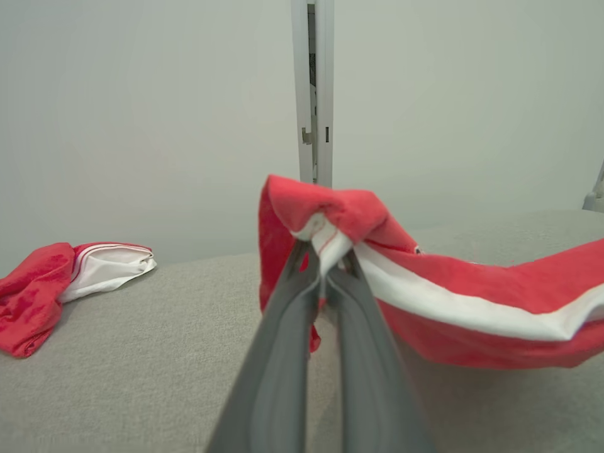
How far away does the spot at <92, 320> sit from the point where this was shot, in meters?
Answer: I'd estimate 0.343 meters.
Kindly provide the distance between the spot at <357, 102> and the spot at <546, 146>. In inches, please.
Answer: It comes to 24.4 inches.
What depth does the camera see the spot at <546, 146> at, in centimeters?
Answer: I'd say 85.3 centimeters.
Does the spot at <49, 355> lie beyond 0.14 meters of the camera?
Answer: yes
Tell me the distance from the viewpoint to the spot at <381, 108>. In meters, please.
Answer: Its depth is about 0.694 meters.
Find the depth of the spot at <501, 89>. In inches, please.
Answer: Roughly 29.3 inches.
